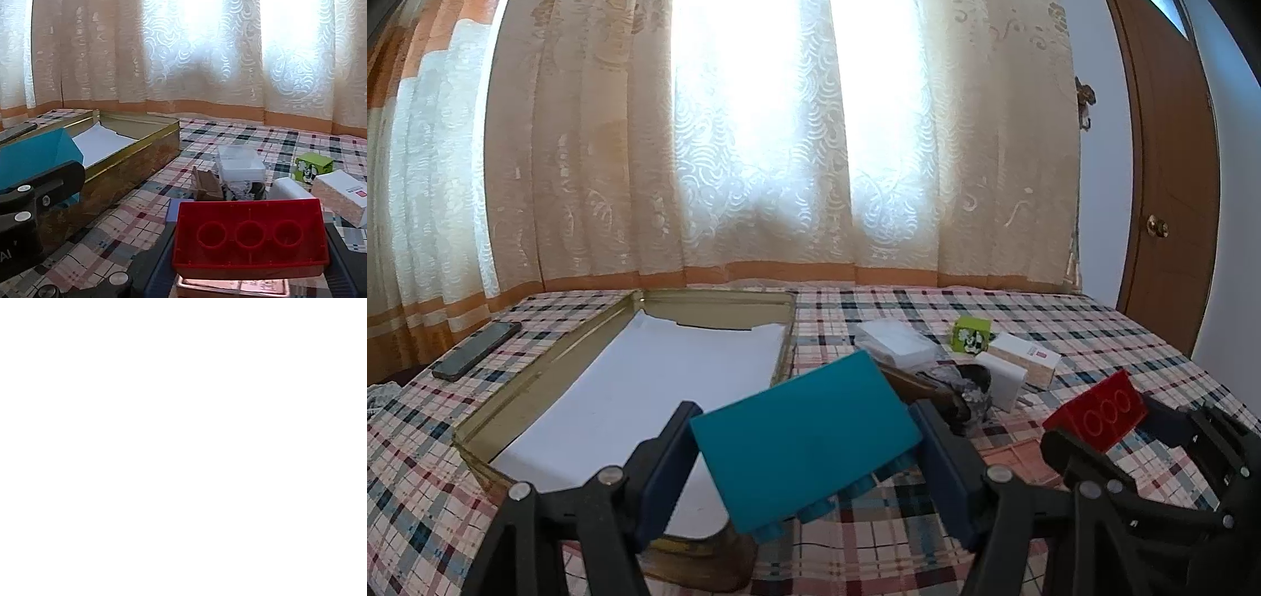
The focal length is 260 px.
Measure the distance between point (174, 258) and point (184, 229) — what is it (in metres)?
0.01

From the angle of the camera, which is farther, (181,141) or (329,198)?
(181,141)

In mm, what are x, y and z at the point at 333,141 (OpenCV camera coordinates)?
(281, -17, 437)

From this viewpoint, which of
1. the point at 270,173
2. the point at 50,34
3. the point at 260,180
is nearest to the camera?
the point at 260,180

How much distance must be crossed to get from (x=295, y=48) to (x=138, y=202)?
39.5 centimetres

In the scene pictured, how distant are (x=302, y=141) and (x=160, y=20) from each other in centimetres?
39.5

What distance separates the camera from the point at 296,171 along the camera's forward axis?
31.0 cm

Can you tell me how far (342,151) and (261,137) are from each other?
5.94 inches

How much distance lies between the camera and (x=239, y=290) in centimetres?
14.5

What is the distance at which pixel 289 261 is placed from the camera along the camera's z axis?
0.291 ft

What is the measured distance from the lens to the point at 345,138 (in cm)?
44.5

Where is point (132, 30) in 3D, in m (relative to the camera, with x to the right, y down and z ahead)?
(-0.131, -0.270, 0.560)

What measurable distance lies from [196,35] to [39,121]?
468 millimetres

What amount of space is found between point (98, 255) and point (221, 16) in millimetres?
480

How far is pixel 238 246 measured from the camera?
0.315ft

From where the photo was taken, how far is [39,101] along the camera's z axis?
0.75 metres

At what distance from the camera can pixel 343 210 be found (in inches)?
8.81

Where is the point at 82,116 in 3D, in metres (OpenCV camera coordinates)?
(-0.188, -0.059, 0.455)

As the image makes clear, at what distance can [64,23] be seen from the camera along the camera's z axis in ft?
2.10

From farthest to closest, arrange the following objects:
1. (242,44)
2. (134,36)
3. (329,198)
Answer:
(134,36) > (242,44) > (329,198)

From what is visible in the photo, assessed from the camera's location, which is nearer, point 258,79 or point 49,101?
point 258,79

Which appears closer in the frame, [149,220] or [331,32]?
[149,220]

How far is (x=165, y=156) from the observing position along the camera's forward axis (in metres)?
0.36
